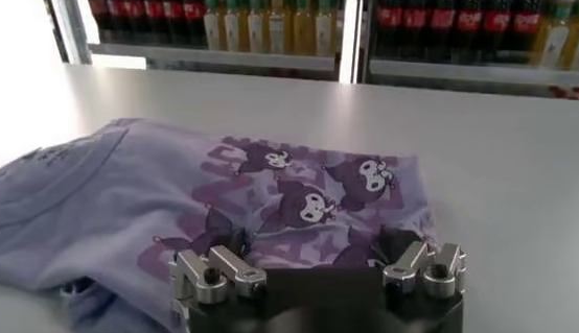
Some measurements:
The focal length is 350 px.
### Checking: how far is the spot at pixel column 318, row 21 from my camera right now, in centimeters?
101.0 cm

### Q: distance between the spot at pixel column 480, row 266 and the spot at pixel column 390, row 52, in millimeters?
890 mm

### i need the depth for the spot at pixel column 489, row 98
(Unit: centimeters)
50.1 cm

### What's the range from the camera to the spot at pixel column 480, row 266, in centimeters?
22.7 cm

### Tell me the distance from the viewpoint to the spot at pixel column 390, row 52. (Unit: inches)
39.5 in

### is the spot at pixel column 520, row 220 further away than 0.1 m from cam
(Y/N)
Y

